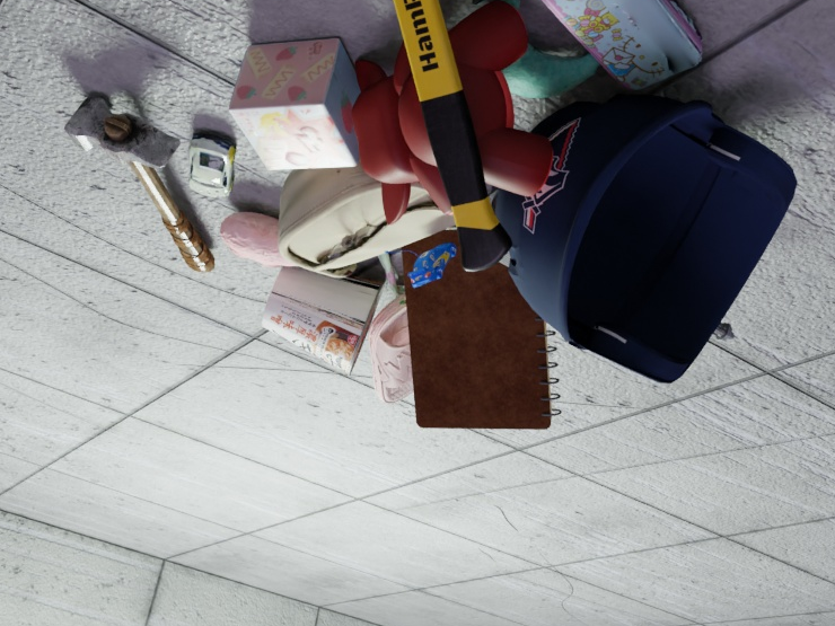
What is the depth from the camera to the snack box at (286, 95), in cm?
94.8
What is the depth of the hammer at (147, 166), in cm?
115.3
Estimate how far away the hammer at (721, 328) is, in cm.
106.7
